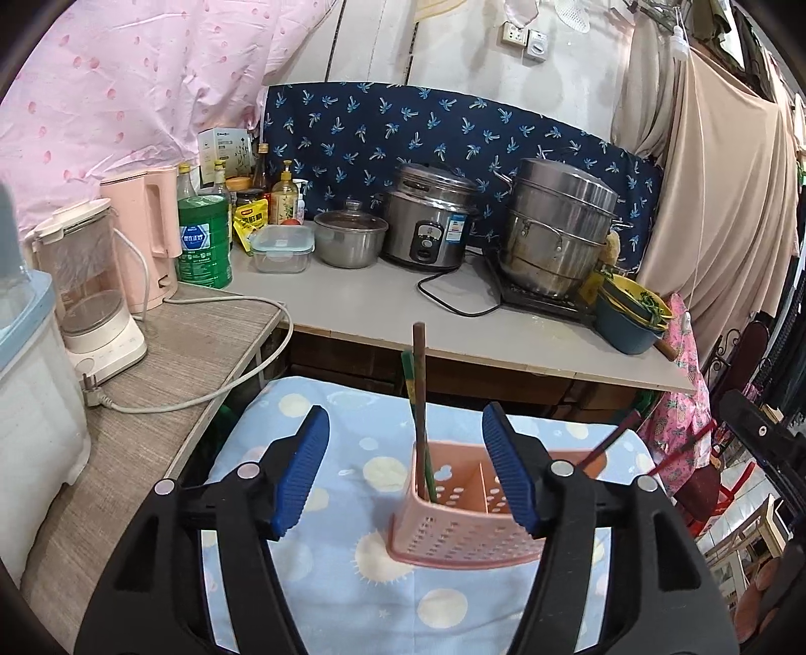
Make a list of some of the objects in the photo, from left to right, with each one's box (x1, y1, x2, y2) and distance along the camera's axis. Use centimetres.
1. green plastic canister: [177, 194, 232, 289], 49.9 cm
2. yellow seasoning packet: [233, 199, 268, 255], 71.7 cm
3. clear food container: [249, 224, 314, 273], 61.9 cm
4. stainless steel pot: [314, 200, 388, 269], 69.5 cm
5. silver rice cooker: [382, 164, 477, 272], 70.6 cm
6. pink plastic basket: [387, 441, 545, 570], 19.1 cm
7. brown chopstick: [413, 322, 429, 501], 20.1 cm
8. metal steamer pot: [495, 159, 618, 298], 59.8 cm
9. stainless steel pot: [499, 211, 602, 298], 66.0 cm
10. blue plastic bowl: [595, 294, 659, 355], 62.0 cm

